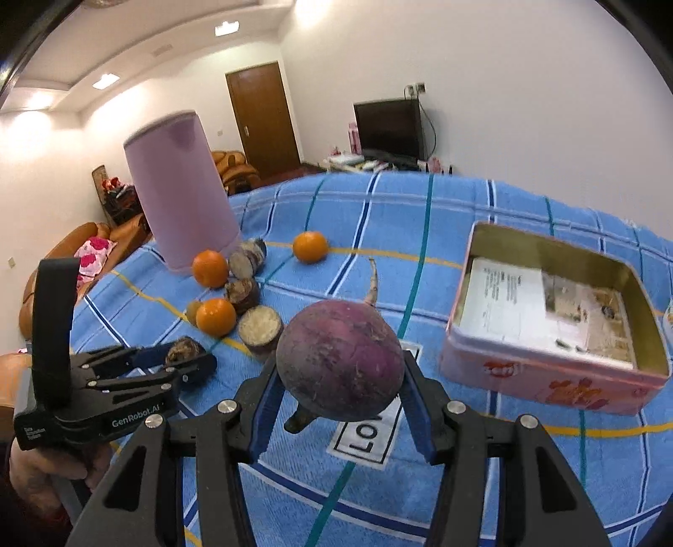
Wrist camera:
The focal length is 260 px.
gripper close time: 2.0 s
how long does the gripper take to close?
2.0 s

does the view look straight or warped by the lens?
it looks warped, with a wide fisheye-style curve and dark corners.

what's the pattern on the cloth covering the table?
it's blue with crossing stripes in white, dark blue, green and yellow.

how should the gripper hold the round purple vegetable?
gently, around its widest part

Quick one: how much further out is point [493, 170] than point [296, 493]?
Around 1051 millimeters deeper.

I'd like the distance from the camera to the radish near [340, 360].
I'd estimate 82 millimeters.

